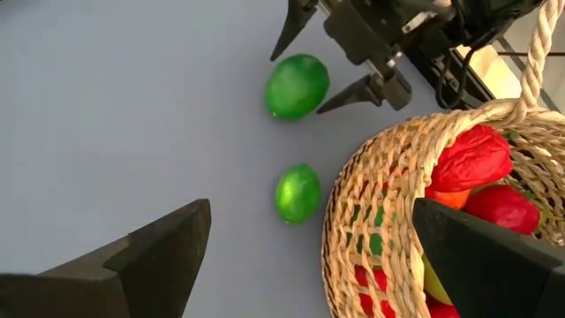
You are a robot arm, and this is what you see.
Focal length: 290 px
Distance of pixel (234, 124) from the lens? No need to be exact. Depth: 35 cm.
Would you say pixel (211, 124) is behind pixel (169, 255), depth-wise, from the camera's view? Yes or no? yes
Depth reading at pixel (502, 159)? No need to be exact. Close to 27 cm.
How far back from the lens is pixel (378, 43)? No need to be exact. Roughly 23 cm from the viewpoint.
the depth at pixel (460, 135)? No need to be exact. 29 cm.
